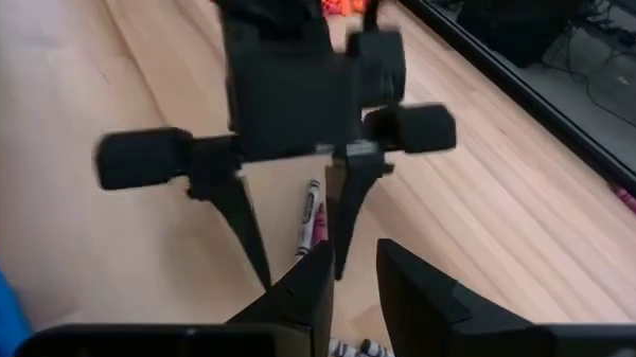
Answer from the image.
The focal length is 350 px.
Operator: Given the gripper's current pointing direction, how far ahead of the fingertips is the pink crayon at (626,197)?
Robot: around 23.8 cm
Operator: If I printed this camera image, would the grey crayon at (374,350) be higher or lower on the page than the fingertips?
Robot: lower
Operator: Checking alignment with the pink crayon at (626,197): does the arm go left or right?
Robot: right
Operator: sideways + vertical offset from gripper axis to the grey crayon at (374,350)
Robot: right 1.9 cm, then down 11.0 cm
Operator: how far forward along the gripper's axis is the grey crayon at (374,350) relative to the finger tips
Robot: around 7.0 cm
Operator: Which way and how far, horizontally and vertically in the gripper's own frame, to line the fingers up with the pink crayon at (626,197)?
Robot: right 30.4 cm, then down 7.4 cm
